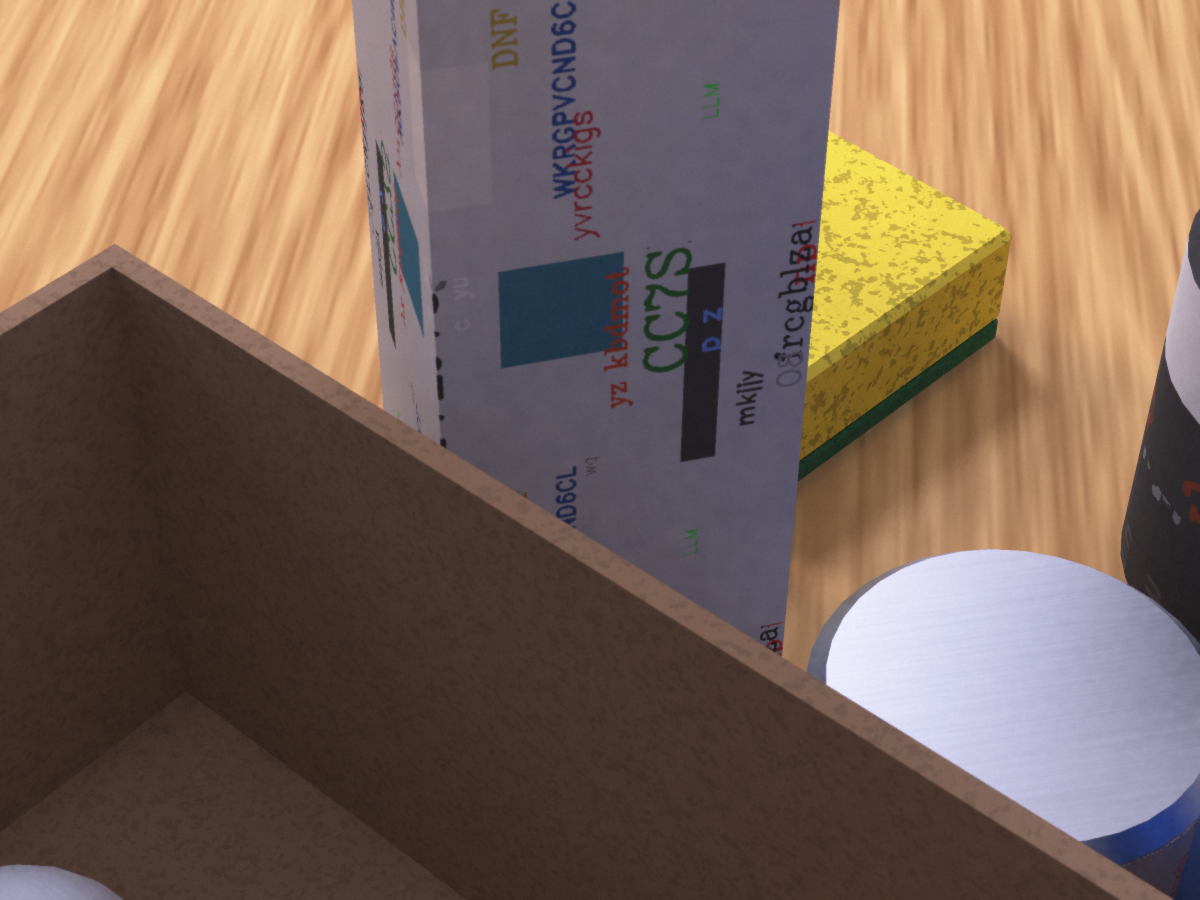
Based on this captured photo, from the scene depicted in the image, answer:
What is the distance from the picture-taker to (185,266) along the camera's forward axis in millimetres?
616

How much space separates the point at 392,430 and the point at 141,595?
107 millimetres

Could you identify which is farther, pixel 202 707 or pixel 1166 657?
pixel 202 707

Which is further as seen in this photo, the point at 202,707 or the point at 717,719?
the point at 202,707

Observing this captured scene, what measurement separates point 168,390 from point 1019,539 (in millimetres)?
211

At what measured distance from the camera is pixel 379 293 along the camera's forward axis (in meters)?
0.465

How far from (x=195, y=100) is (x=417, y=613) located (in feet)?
0.981

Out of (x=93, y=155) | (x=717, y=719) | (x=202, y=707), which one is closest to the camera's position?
(x=717, y=719)

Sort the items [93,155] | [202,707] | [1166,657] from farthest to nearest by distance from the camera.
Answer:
[93,155], [202,707], [1166,657]

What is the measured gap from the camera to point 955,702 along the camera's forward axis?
0.461 meters

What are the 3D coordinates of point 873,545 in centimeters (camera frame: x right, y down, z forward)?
(6.4, 2.2, 54.2)

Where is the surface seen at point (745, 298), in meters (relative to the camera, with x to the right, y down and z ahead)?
(0.025, -0.027, 0.408)

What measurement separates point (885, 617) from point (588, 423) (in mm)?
93

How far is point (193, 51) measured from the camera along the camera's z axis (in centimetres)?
69.0

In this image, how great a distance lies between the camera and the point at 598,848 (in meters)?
0.417

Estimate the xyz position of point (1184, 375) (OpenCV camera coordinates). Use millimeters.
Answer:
(120, -15, 478)

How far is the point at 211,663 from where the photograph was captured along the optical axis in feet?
1.599

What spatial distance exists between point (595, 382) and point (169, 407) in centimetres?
8.4

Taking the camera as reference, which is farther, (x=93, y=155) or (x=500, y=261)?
(x=93, y=155)

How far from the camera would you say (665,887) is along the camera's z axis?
16.05 inches

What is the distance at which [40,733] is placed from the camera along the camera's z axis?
1.546 feet

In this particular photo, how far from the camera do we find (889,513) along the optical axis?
0.550m

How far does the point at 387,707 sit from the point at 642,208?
4.52 inches
